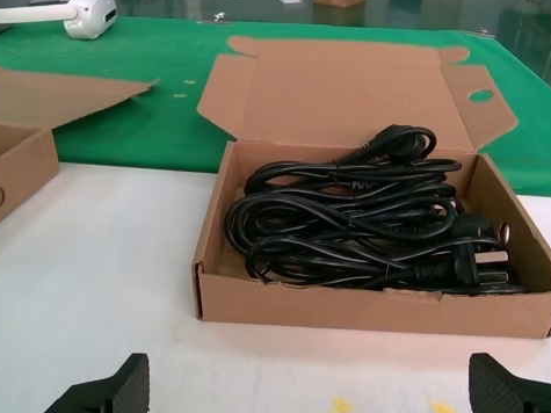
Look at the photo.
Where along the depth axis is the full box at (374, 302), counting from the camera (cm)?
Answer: 29.8 cm
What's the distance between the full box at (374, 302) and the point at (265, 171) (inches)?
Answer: 6.6 in
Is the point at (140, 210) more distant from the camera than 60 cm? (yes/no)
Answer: No
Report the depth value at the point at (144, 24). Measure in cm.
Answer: 91.0 cm
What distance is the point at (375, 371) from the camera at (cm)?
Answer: 29.2 cm
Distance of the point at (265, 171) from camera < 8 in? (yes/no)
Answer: No
